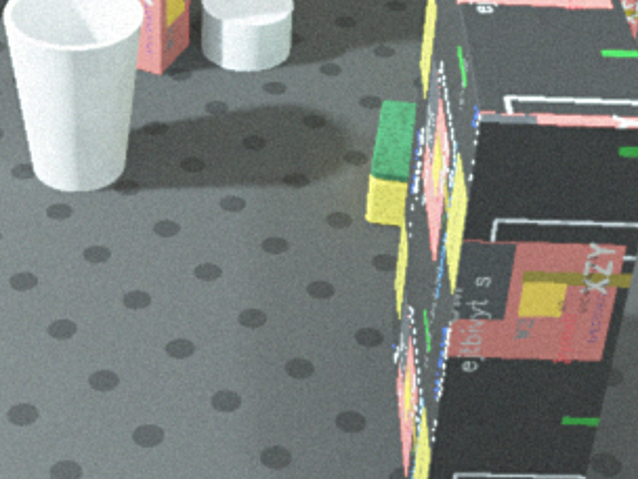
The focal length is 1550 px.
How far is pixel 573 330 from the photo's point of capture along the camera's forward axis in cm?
54.8

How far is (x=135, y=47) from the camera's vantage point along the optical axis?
0.772 m

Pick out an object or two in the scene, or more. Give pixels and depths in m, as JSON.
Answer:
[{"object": "box", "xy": [515, 236], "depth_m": 0.520}, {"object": "cup", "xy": [76, 80], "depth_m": 0.758}, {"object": "cap", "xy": [246, 24], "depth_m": 0.891}]

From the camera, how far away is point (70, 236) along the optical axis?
0.782m

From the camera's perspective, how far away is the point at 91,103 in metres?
0.771

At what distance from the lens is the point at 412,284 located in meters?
0.664

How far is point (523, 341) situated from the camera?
55.0cm

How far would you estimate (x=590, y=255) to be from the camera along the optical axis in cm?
52.6

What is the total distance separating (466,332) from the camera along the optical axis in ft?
1.795

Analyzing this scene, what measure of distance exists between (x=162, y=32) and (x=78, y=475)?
0.313 m

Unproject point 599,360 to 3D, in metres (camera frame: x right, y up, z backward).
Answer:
(0.100, -0.043, -0.557)

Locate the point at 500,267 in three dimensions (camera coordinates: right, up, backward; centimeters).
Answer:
(6.2, -1.0, -52.9)
